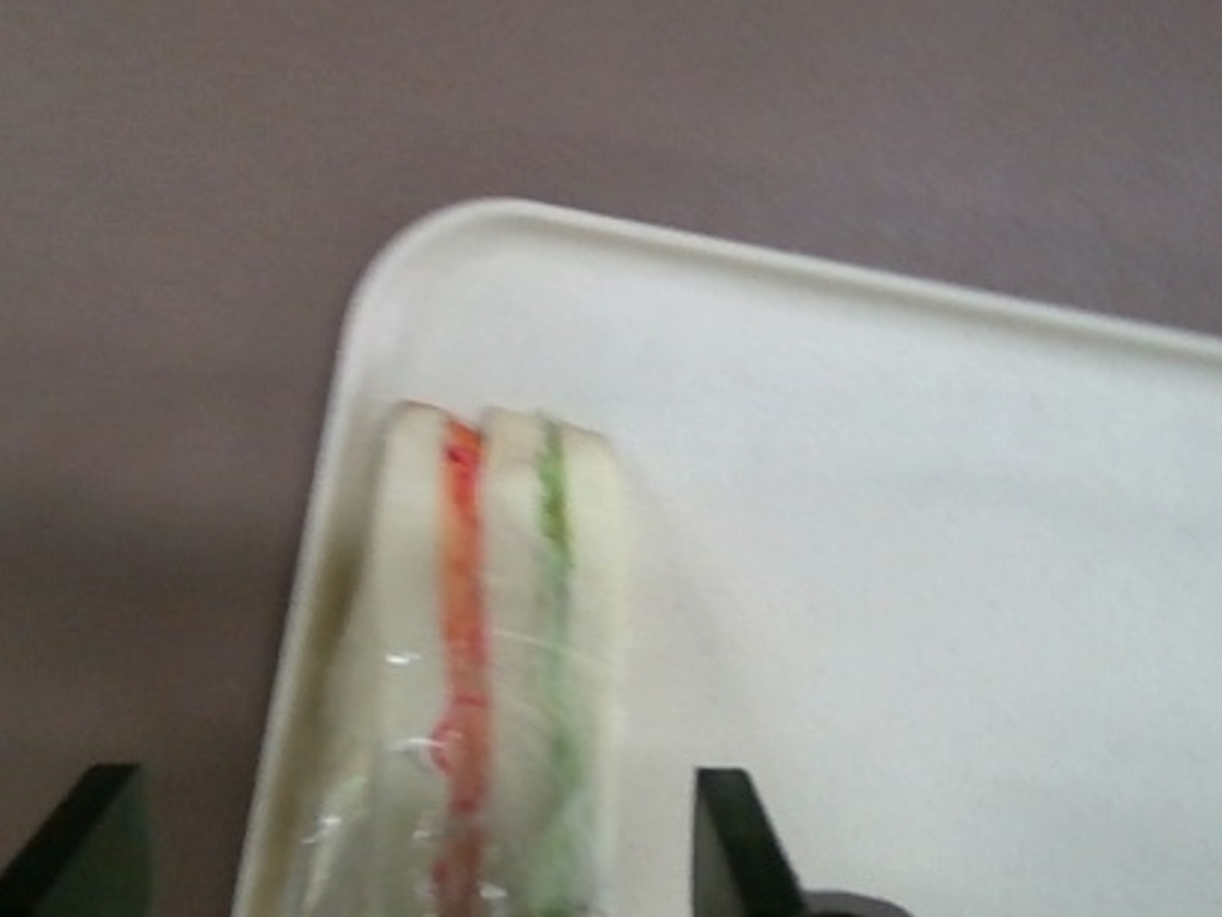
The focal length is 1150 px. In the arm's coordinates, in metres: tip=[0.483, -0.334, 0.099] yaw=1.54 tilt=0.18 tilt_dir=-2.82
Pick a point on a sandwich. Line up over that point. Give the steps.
Sandwich: at (476, 752)
Spot straight below the gripper: (451, 746)
Offset right in the image ≈ 0.004 m
Offset up in the image ≈ -0.001 m
Image right, in the arm's axes = (cos(yaw), sin(yaw)) = (cos(1.54), sin(1.54)) = (0.031, 1.000)
Image up, in the arm's axes = (-sin(yaw), cos(yaw)) = (-1.000, 0.031)
Move = offset right × image right + offset up × image up = 0.004 × (0.031, 1.000) + (-0.001) × (-1.000, 0.031) = (0.001, 0.004) m
Goal = tip + move = (0.483, -0.334) + (0.001, 0.004) = (0.484, -0.330) m
Length of the move = √(0.001² + 0.004²) = 0.004 m
Lined up to begin with (within 0.02 m)? 0.004 < 0.02, so yes
